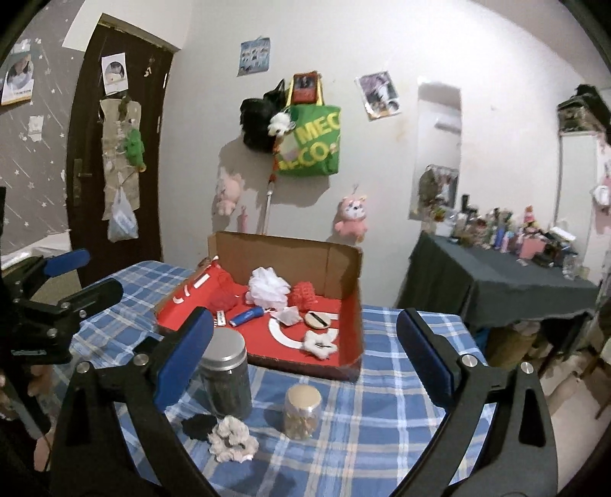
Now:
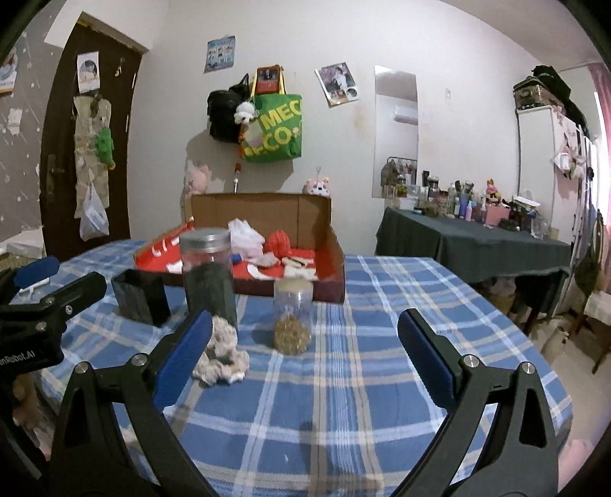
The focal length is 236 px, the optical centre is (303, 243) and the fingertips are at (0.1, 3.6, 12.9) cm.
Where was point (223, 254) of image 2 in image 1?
[237, 368]
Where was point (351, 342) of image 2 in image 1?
[353, 432]
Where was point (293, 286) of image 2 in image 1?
[305, 398]
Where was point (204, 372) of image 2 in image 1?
[219, 454]
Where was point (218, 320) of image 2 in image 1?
[233, 419]
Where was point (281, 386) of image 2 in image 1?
[282, 469]
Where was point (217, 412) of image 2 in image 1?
[227, 484]
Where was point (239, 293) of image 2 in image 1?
[257, 365]
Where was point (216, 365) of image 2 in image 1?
[230, 452]
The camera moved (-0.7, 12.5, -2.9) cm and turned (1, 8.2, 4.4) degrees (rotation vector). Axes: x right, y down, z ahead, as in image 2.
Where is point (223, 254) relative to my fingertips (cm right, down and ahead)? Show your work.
In image 1: (237, 368)
Lens distortion: too large to triangulate
Estimated depth ≈ 22.6 cm
Right of the camera ≈ -8.0 cm
Down from the camera ≈ 1.1 cm
From the fingertips = (right, down, depth) − fingertips = (-8.0, 1.1, 22.6) − (0.1, 3.6, 12.9) = (-8.1, -2.5, 9.7) cm
Between the fingers? no
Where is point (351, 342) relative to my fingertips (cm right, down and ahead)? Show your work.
In image 1: (353, 432)
Lens distortion: too large to triangulate
Estimated depth ≈ 25.8 cm
Right of the camera ≈ 5.6 cm
Down from the camera ≈ 11.6 cm
From the fingertips = (right, down, depth) − fingertips = (5.6, 11.6, 25.8) − (0.1, 3.6, 12.9) = (5.5, 8.0, 12.9) cm
Between the fingers? no
